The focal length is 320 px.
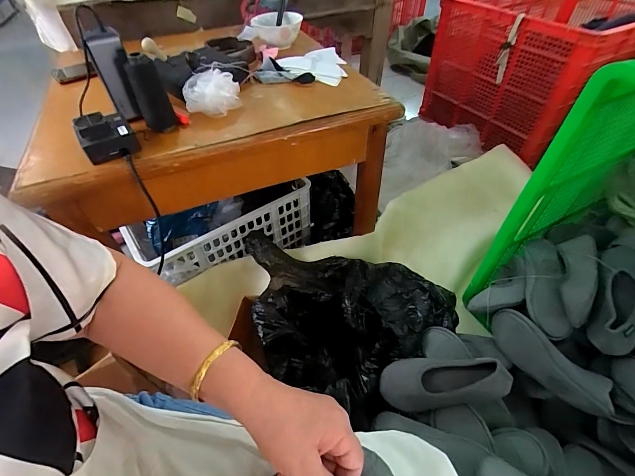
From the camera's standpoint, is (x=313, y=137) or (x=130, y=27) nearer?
(x=313, y=137)

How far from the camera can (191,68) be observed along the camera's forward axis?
59.0 centimetres

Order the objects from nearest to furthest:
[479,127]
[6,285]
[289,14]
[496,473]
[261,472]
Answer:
[6,285]
[261,472]
[496,473]
[289,14]
[479,127]

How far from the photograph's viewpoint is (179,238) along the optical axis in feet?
2.723

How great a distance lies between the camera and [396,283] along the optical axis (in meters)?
0.807

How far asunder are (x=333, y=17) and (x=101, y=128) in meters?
0.915

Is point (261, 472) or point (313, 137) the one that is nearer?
point (261, 472)

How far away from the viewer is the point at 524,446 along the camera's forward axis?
0.583m

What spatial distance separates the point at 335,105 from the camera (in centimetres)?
58.8

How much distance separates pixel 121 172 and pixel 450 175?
3.681 feet

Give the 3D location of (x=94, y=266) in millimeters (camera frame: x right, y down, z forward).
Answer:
(-194, 24, 282)

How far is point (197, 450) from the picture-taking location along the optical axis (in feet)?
1.116

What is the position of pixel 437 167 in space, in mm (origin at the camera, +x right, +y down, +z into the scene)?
(505, -298, 1361)

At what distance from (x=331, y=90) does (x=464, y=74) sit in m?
1.235

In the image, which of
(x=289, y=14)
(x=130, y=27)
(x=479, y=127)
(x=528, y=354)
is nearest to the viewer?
(x=528, y=354)

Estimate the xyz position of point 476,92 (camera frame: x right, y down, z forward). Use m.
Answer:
(0.717, -0.657, 1.461)

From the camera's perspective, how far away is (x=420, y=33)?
1.980 m

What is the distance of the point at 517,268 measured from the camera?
779 mm

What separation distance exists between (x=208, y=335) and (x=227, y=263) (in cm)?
61.6

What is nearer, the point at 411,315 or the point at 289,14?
the point at 411,315

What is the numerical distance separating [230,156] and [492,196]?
104.3 centimetres

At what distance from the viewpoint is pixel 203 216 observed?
0.843 meters

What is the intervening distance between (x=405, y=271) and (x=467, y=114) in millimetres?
1035
